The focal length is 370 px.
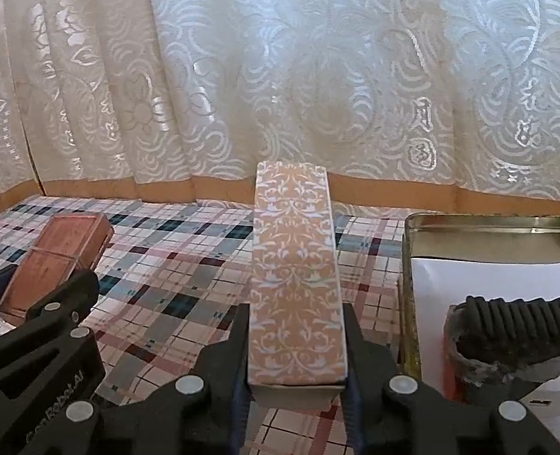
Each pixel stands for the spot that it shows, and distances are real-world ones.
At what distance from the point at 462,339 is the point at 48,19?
53.0cm

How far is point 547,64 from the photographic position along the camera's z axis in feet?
0.707

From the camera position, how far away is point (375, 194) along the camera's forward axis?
0.349m

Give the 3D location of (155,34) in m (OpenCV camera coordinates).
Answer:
(-0.126, -0.193, 0.316)

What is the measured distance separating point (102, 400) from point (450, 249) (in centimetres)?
25.5

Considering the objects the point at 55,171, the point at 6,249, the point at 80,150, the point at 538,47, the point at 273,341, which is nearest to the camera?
the point at 273,341

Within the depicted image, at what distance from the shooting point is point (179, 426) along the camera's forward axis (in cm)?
6.5

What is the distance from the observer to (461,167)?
1.005 feet

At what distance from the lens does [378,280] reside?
0.872 ft

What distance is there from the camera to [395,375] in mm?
82

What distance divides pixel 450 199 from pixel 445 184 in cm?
1.8

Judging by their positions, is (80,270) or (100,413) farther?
(80,270)

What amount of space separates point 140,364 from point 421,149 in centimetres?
28.2

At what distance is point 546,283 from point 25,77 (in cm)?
64.9

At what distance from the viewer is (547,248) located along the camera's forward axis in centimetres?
23.1

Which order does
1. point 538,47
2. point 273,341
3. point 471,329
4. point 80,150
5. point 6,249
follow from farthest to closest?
point 80,150, point 6,249, point 538,47, point 471,329, point 273,341

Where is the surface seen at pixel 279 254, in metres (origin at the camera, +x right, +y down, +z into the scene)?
(0.000, 0.008, 0.106)

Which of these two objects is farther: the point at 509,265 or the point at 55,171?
the point at 55,171

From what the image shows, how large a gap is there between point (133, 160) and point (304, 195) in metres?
0.363

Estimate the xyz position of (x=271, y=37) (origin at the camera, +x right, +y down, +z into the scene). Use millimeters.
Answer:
(-9, -185, 323)

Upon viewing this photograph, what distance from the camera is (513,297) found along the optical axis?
214mm

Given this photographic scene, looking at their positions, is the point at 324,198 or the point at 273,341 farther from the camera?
the point at 324,198

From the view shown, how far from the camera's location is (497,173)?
0.953ft
